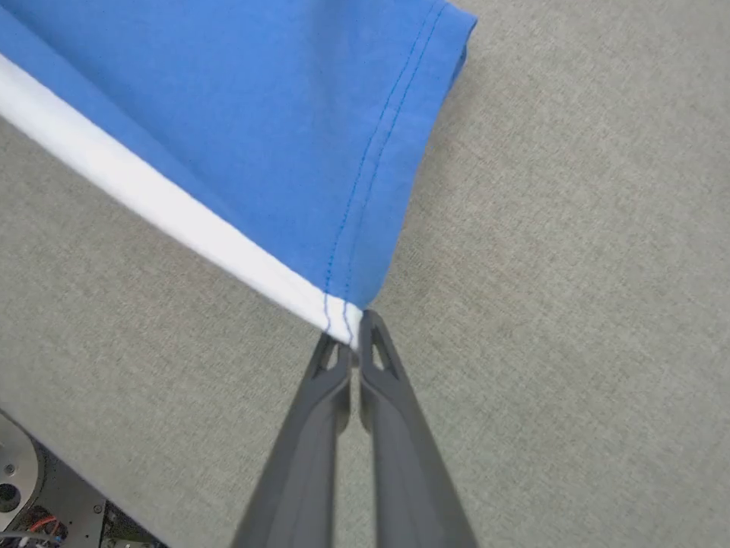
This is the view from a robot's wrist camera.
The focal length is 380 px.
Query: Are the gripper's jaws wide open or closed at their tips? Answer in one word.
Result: Closed
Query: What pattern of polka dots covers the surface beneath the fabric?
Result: The surface beneath the fabric has no polka dots; it is plain with a fine speckled texture.
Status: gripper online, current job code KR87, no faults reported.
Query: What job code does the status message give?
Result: The job code is KR87.
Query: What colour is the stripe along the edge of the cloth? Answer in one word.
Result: White
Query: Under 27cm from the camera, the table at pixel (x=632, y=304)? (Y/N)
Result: Y
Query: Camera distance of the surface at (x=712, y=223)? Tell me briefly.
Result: 19cm.
